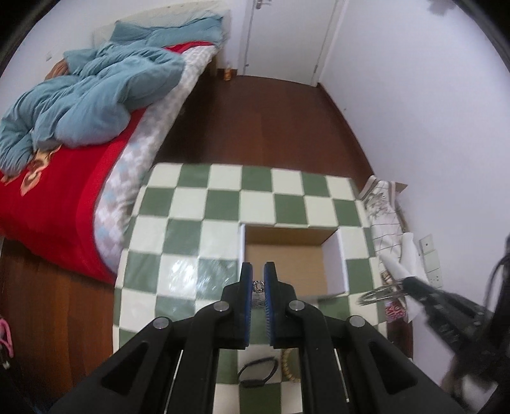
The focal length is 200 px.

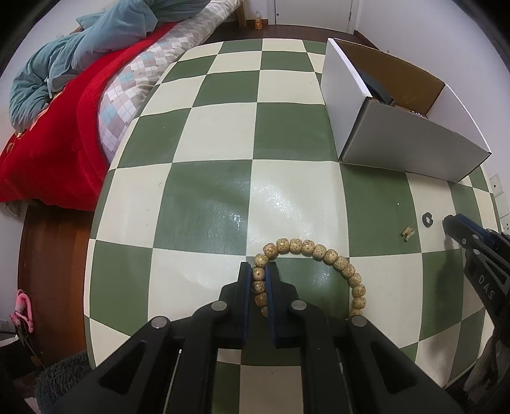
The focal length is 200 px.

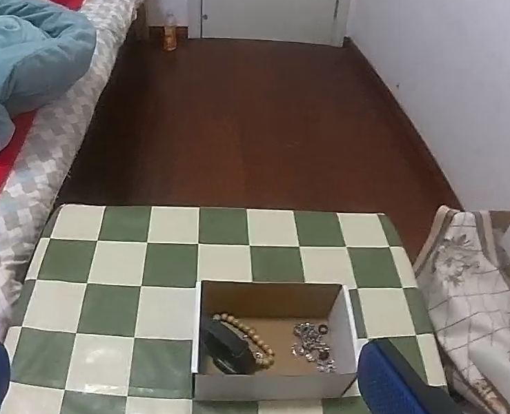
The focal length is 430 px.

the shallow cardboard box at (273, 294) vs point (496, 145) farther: Point (496, 145)
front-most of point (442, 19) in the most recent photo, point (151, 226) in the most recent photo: Point (151, 226) in the most recent photo
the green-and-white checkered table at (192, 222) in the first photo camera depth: 39.2 centimetres
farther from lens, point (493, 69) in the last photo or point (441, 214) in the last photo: Point (493, 69) in the last photo
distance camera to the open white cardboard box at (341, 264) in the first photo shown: 31.9 centimetres
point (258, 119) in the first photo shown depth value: 136.8 centimetres
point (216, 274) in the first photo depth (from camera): 34.8 centimetres
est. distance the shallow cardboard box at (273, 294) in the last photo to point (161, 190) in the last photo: 94.2 centimetres
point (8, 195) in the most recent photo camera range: 63.1 centimetres
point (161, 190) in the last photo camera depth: 138.3 centimetres
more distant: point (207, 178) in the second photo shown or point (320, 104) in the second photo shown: Point (320, 104) in the second photo shown
